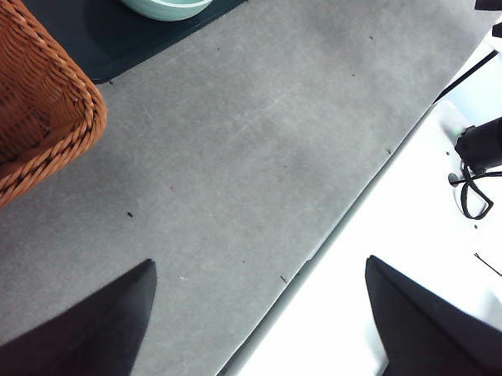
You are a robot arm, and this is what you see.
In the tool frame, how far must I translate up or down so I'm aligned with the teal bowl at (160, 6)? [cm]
9.6cm up.
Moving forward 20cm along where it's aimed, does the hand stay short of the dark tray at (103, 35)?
Yes.
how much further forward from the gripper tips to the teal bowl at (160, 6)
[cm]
26.8cm.
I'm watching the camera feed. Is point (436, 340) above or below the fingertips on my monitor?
Below.
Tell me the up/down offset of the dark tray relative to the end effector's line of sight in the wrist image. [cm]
7.1cm up.
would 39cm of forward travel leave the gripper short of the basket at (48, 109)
No.
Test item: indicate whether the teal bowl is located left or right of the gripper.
Left.
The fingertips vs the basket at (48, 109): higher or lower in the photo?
Lower.
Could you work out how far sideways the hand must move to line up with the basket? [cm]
16.7cm to the left.
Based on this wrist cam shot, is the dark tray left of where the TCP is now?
Yes.
